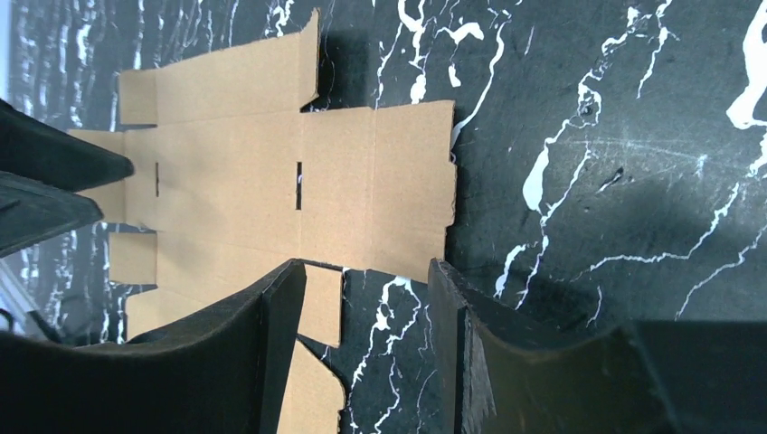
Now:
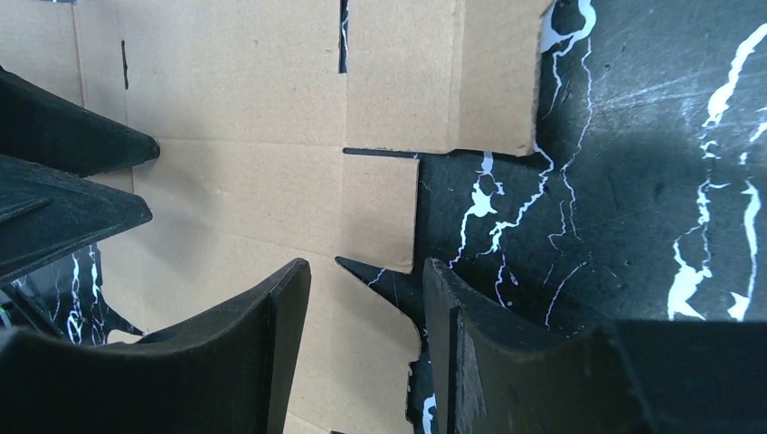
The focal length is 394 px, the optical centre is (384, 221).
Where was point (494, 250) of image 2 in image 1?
[388, 353]
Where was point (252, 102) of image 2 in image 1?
[246, 226]
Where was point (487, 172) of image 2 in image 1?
[384, 302]
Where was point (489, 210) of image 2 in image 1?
[386, 326]
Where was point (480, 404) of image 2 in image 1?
on the gripper
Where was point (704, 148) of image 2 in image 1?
hidden
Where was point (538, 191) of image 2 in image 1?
[412, 319]
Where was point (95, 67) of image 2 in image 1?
[138, 174]
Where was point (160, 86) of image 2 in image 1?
[184, 199]
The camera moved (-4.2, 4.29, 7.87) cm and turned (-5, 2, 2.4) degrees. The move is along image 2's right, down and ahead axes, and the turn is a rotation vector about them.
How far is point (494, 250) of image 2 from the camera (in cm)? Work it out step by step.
Same point in image 1: (388, 353)
Lens distortion: small
Without the rotation = (388, 353) rotated by (5, -2, -2.4) degrees = (379, 316)
Disparity in x = 379 - 494 = -115 px
Pixels from centre = 379 - 384 = -5 px
Depth = (focal length * move right - pixels from centre * move ahead) / disparity = (394 * (-4.2) - (-5) * 7.87) / (-115) = (-1654.8 - (-39.35)) / (-115) = -1615.45 / (-115) = 14.0 cm
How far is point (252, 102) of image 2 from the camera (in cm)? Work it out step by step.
Same point in image 1: (246, 226)
Lens distortion: small
Without the rotation = (246, 226) rotated by (5, -2, -2.4) degrees = (230, 198)
Disparity in y = 198 - 102 = 96 px
Pixels from centre = 198 - 221 = -23 px
Depth = (focal length * move down - pixels from centre * move ahead) / disparity = (394 * 4.29 - (-23) * 7.87) / 96 = (1690.26 - (-181.01)) / 96 = 1871.27 / 96 = 19.5 cm
